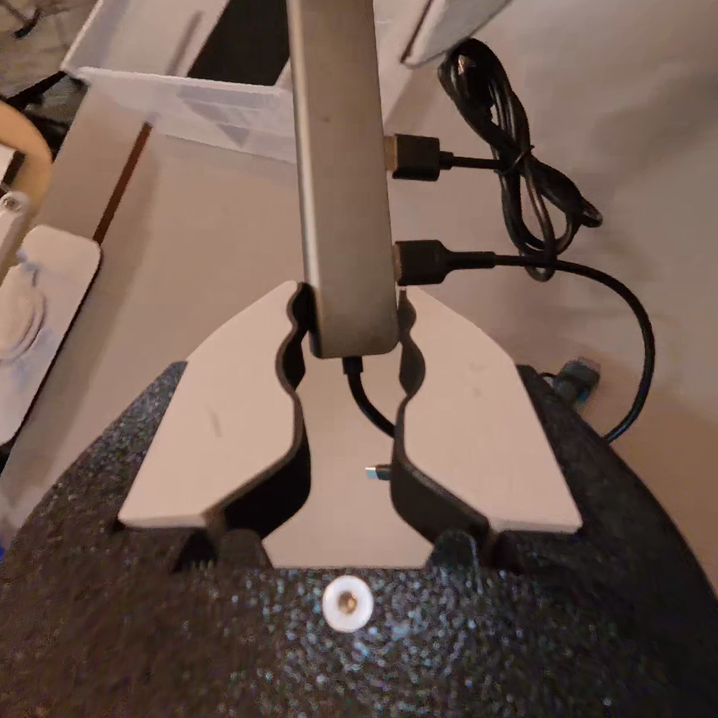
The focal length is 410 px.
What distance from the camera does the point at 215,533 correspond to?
64 millimetres

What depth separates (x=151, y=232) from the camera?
1.309 feet

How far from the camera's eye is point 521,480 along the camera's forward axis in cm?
7.0

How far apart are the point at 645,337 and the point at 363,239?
6.41 inches

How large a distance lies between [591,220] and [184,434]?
0.555 feet

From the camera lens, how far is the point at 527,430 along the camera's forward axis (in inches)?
3.09

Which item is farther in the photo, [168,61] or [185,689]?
[168,61]

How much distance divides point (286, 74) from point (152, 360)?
0.294 metres

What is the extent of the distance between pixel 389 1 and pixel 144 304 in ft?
1.158

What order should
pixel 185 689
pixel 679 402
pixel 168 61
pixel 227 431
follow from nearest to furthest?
pixel 185 689 → pixel 227 431 → pixel 679 402 → pixel 168 61

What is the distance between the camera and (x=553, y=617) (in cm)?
5.1

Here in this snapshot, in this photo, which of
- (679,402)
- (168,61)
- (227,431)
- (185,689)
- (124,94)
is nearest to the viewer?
(185,689)

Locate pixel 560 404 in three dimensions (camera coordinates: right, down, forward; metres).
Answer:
(0.040, 0.009, 0.084)

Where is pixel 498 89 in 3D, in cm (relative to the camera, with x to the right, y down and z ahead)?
(5.0, -9.7, 13.9)

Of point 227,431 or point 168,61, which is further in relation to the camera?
point 168,61

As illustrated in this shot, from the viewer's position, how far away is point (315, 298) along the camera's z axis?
0.124 metres

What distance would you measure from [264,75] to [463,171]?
21.7 centimetres

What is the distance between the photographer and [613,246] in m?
0.230

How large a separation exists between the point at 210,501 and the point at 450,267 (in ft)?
0.329

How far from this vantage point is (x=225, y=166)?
376 millimetres

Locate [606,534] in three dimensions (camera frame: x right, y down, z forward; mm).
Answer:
(36, 25, 63)

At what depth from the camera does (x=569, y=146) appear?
250 mm
